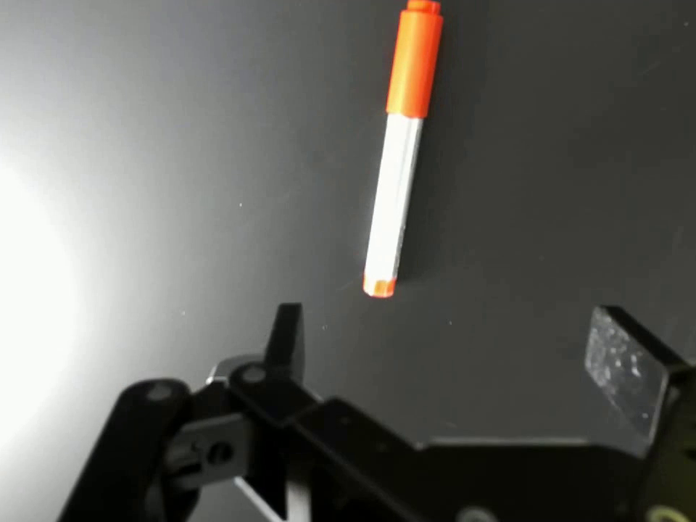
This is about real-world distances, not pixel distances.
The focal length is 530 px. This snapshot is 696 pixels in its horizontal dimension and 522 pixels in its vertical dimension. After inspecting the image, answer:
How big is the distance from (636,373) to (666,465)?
2.35 inches

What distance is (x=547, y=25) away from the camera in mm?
244

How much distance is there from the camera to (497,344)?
11.69 inches

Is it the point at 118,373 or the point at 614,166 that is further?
the point at 118,373

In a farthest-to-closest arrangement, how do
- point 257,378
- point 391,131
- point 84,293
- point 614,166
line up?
point 84,293 → point 614,166 → point 391,131 → point 257,378

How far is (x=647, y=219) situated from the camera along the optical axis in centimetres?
27.3

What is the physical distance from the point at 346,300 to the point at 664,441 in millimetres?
209

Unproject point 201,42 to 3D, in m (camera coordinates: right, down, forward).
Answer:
(-0.068, -0.102, 0.248)

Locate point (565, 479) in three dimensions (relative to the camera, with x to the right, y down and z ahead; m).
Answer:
(0.036, 0.036, 0.087)

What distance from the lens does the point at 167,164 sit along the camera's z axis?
267 millimetres

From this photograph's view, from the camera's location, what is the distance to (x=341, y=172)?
26.7cm

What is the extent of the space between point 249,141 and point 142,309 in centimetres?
11.1

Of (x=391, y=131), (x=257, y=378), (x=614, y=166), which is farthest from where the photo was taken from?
(x=614, y=166)

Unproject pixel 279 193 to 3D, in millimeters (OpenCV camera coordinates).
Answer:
(-35, -34, 271)

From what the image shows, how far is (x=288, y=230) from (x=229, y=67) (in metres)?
0.084

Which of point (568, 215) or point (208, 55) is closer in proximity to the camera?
point (208, 55)

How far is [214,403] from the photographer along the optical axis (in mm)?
114

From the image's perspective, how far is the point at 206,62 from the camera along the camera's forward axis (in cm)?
25.1

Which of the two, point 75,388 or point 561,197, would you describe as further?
point 75,388

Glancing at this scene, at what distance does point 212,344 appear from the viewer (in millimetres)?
300

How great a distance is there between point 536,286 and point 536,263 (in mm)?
13

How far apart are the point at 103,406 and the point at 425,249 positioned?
21.0 cm

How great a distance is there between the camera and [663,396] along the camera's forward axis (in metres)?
0.124
